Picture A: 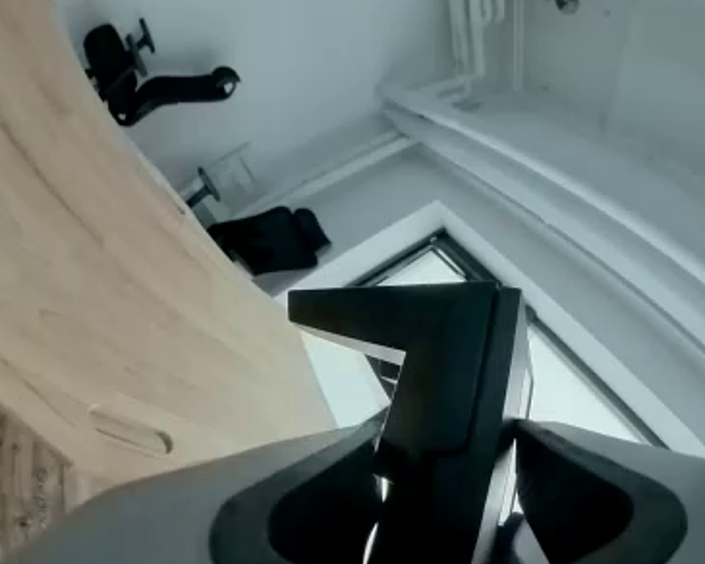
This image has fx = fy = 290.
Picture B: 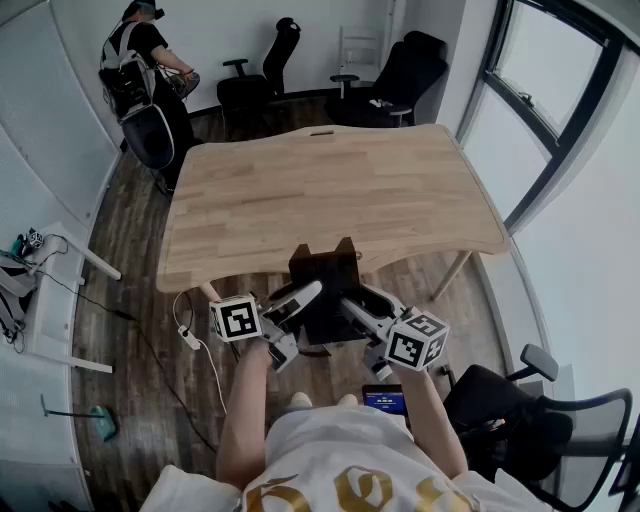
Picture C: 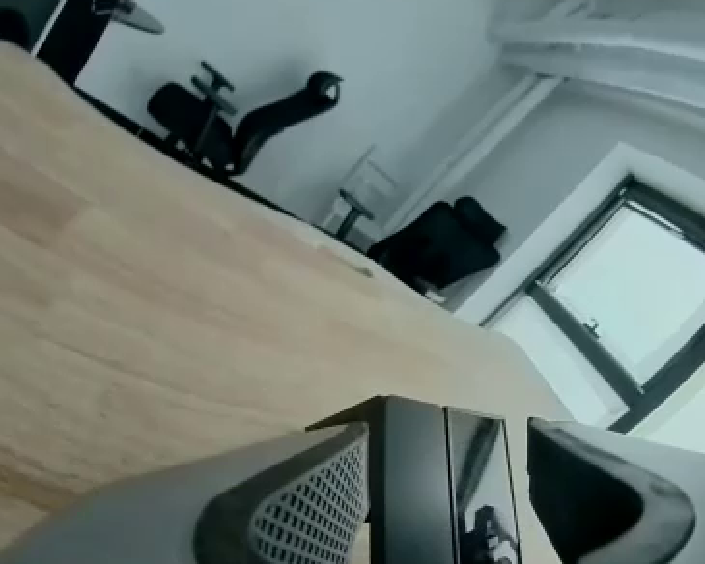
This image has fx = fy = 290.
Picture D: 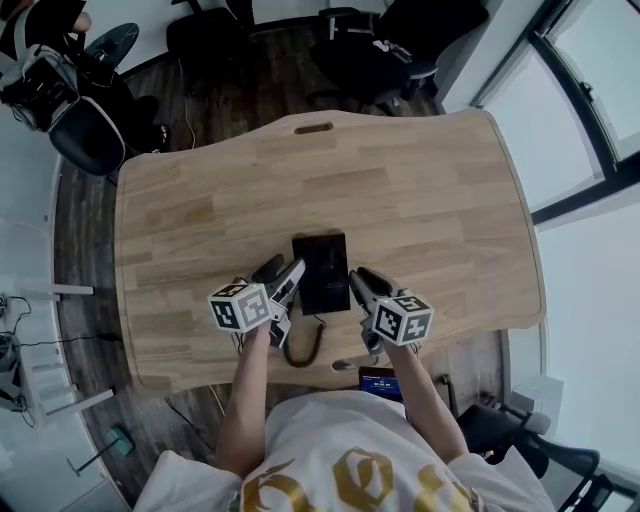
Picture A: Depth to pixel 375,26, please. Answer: Approximately 1.93 m.
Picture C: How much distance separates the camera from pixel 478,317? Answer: Maybe 1.62 m.
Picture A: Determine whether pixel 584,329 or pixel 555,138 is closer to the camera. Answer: That would be pixel 584,329.
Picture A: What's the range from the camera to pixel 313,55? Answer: Depth: 1.97 m.
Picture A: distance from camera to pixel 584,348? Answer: Maybe 1.15 m.
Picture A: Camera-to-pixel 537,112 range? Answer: That's 1.96 m.
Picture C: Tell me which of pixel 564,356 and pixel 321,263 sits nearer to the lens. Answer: Pixel 321,263 is in front.
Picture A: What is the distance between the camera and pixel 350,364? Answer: 1.86 m.
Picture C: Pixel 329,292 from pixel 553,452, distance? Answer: The distance is about 0.35 m.
